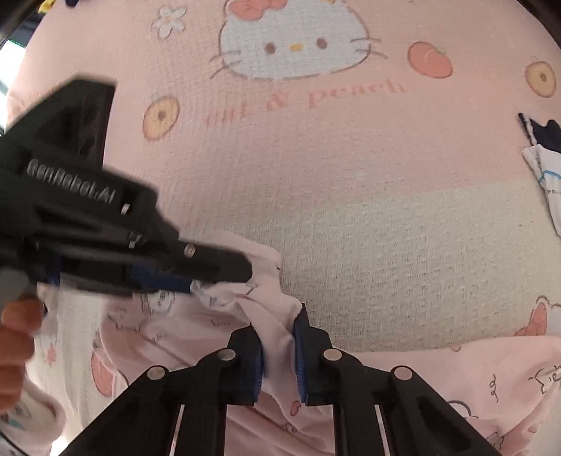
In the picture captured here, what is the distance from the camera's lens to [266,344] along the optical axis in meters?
0.09

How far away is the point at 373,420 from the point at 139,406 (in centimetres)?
7.1

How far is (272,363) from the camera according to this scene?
0.271 feet

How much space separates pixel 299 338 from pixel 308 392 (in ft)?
0.09

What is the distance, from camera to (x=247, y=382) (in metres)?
0.06

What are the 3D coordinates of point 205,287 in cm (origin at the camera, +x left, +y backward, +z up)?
(4.0, -11.5, -3.2)

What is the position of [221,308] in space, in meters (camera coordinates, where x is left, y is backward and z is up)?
(0.031, -0.114, -0.042)

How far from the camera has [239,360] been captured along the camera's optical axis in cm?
7.2

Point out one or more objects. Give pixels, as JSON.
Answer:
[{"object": "pink garment", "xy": [222, 334]}, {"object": "bedspread", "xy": [319, 159]}]

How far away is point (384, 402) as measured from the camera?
0.06 metres

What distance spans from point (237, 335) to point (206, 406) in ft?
0.14

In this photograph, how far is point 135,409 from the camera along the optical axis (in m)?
0.04

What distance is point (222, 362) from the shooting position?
0.07 meters

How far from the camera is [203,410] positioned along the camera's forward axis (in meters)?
0.05
